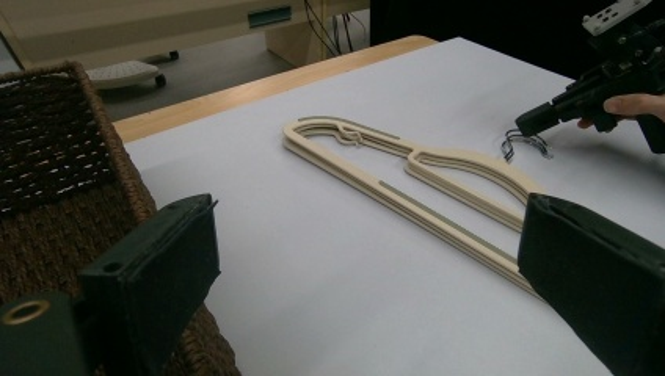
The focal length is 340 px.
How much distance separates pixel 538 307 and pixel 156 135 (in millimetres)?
427

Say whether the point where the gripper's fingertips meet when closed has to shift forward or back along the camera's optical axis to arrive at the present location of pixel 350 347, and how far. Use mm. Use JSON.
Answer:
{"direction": "forward", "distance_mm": 116}

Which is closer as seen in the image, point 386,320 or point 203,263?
point 203,263

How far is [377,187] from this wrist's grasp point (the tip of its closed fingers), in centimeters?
22.3

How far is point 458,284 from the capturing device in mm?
266

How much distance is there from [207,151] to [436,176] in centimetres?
25.4

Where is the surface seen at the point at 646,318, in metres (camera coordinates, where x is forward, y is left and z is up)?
(0.062, -0.057, -0.024)

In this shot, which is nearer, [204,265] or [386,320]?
[204,265]

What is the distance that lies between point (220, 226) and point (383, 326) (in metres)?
0.165

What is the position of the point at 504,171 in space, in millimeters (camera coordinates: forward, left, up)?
(353, -178, 18)

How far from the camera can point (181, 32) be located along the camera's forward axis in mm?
1311

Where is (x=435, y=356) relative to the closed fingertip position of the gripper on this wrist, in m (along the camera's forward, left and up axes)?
(0.112, -0.059, -0.105)

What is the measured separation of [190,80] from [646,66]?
1.868 meters

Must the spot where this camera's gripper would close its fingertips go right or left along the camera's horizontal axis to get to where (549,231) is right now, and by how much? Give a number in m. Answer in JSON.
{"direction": "right", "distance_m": 0.043}

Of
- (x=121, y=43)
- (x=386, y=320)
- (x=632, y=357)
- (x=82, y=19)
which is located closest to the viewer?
(x=632, y=357)

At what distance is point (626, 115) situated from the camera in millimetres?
347

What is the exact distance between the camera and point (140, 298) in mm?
62

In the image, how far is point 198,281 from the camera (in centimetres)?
8.4

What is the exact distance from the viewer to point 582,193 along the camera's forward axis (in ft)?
1.131

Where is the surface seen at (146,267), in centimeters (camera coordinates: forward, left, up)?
(6.3, 3.5, -1.5)

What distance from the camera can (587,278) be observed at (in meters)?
0.073

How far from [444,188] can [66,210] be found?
35.9 centimetres

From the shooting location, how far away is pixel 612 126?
1.174ft

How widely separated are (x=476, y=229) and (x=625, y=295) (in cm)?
25.4

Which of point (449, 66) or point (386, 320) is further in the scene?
point (449, 66)

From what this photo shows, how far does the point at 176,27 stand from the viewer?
1.292m

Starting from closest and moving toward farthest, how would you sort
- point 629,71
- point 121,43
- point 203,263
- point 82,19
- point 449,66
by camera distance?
point 203,263 < point 629,71 < point 449,66 < point 82,19 < point 121,43
